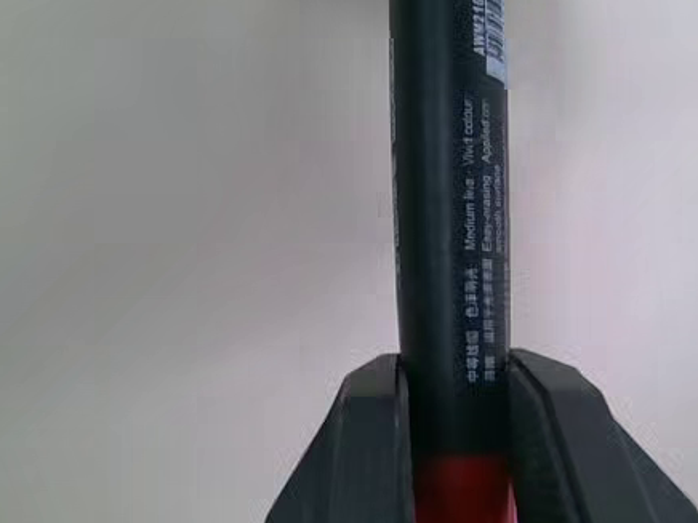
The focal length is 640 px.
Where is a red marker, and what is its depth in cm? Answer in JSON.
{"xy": [450, 99], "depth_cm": 8.4}
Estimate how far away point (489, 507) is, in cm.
8.7
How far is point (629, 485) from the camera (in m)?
0.064
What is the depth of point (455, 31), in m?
0.084
